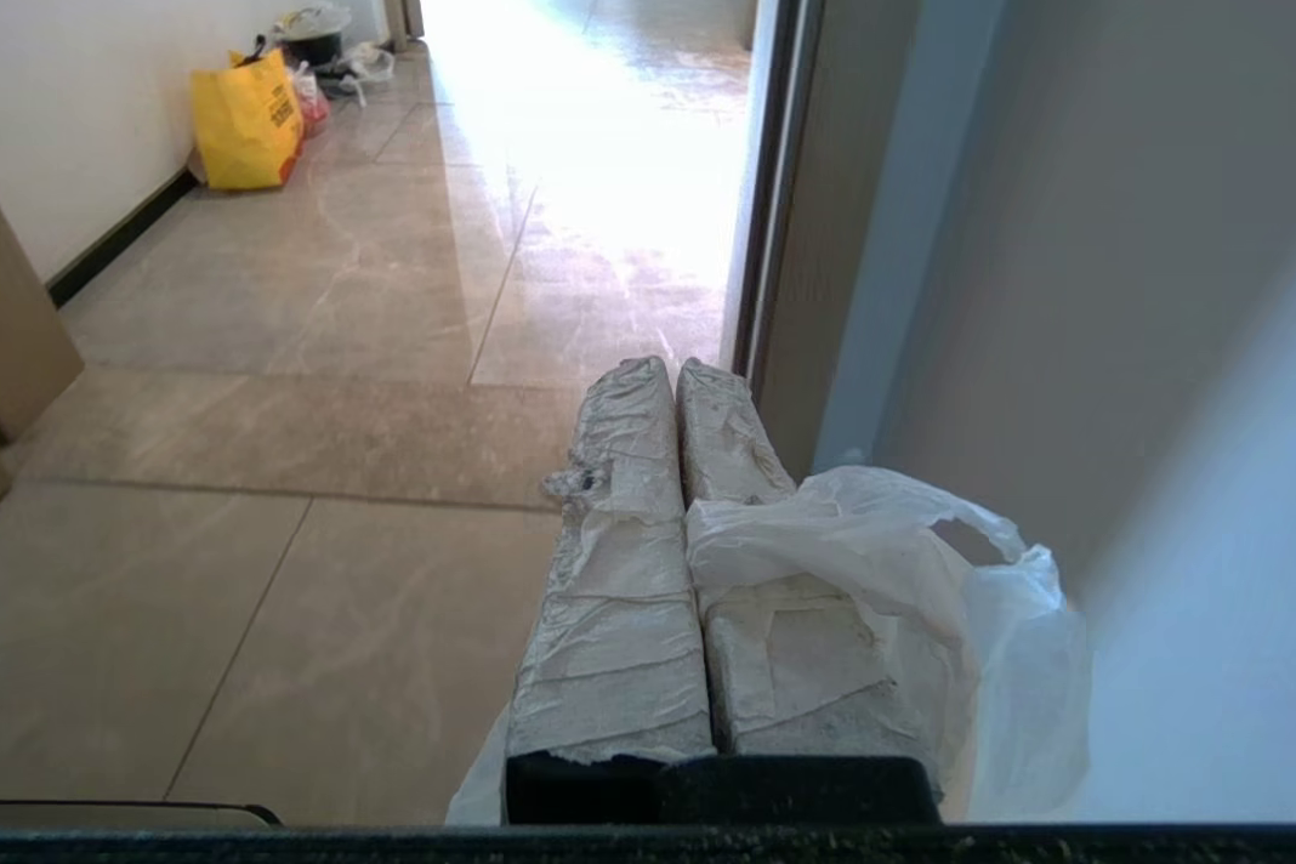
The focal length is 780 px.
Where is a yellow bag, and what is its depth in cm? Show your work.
Position in the image: (242, 97)
Edges: (197, 138), (297, 114)
Apparent size = √((297 − 197)² + (138 − 114)²) = 103 px
Actual size ≈ 23.0 cm
Distance from the camera = focal length × actual size / apparent size = 780 × 23.0 / 103 = 174.2 cm
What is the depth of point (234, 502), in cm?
104.2
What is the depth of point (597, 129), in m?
2.051
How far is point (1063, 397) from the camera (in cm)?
51.3
